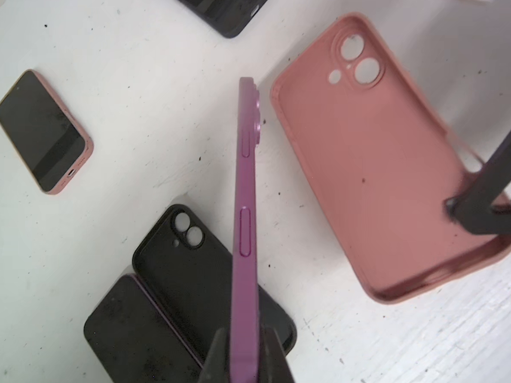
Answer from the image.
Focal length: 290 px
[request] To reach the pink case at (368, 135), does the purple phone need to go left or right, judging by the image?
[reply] right
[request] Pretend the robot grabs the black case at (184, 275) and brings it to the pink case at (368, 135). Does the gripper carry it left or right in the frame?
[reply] right
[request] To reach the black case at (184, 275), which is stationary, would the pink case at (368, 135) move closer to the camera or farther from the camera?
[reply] farther
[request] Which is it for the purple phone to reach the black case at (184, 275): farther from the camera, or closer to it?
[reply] farther
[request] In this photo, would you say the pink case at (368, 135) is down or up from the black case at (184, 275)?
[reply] up
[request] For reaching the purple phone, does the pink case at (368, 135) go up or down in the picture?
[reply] down
